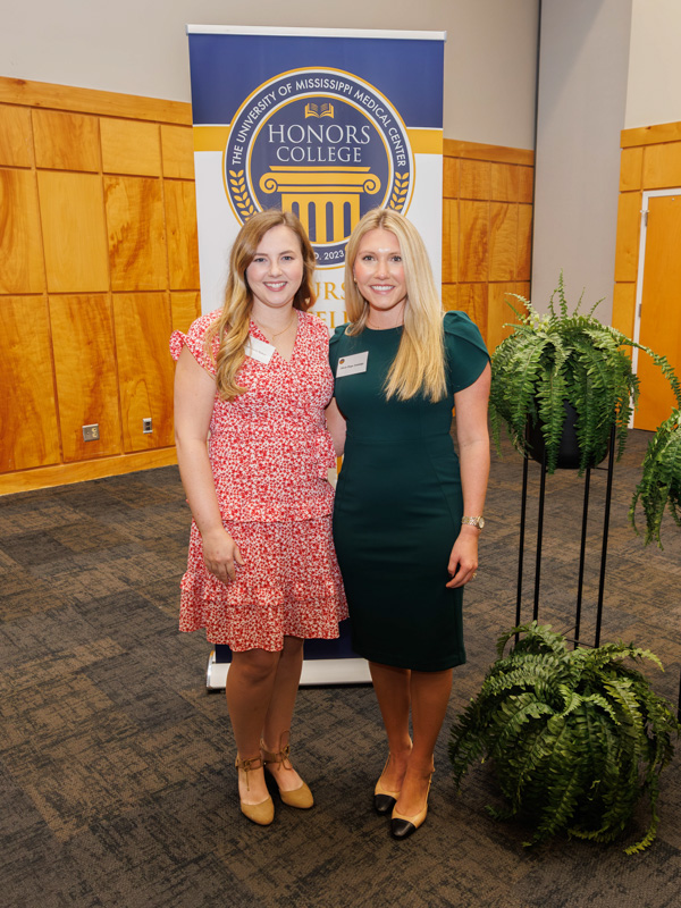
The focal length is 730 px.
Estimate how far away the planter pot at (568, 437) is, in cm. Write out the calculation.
Opposite edges: (529, 453), (605, 453)
True span: about 21.4 cm
Span in pixels = 605 - 529 = 76 px
Distance from the camera = focal length * true span / span in pixels = 730 * 21.4 / 76 = 205.6 cm
